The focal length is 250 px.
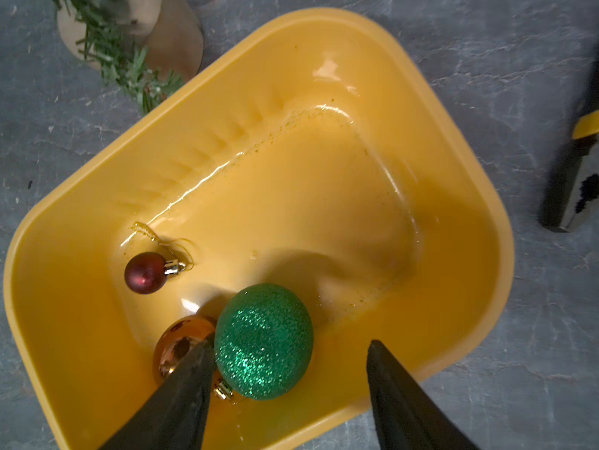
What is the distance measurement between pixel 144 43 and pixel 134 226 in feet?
0.39

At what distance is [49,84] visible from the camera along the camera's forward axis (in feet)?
0.69

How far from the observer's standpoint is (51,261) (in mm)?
149

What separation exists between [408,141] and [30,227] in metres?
0.21

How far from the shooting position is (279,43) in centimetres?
12.4

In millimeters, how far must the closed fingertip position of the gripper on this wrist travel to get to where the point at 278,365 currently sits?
40

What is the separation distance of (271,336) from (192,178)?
12.0 centimetres

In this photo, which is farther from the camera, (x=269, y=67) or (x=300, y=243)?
(x=300, y=243)

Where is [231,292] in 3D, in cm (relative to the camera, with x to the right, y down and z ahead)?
(-5.1, 4.6, 18.5)

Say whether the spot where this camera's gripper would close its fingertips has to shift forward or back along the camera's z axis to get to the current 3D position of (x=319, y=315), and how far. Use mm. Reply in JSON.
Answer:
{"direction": "forward", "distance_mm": 80}

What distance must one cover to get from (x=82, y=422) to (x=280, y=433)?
0.322 feet

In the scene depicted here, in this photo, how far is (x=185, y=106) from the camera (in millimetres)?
129

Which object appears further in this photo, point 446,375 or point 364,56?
point 446,375

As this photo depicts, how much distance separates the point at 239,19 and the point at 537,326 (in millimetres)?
284

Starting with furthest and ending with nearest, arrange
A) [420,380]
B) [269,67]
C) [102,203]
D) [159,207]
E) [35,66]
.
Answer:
[35,66] → [159,207] → [102,203] → [269,67] → [420,380]

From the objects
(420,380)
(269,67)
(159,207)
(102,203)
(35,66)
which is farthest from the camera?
(35,66)

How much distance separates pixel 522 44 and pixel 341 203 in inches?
5.84

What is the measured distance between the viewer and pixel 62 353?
134 millimetres

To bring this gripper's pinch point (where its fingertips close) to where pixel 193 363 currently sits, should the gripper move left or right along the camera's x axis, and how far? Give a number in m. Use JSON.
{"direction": "left", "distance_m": 0.032}

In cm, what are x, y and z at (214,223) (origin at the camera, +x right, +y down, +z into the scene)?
(-6.4, -0.1, 18.7)

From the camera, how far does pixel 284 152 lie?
0.592ft

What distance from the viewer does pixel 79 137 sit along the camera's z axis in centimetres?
20.6

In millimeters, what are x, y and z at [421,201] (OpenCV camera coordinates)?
(76, -14, 159)

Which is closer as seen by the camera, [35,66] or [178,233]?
[178,233]

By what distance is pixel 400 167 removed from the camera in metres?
0.16

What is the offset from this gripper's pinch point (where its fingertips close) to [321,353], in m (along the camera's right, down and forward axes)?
(0.016, 0.027, 0.066)

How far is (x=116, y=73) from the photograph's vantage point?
0.413 ft
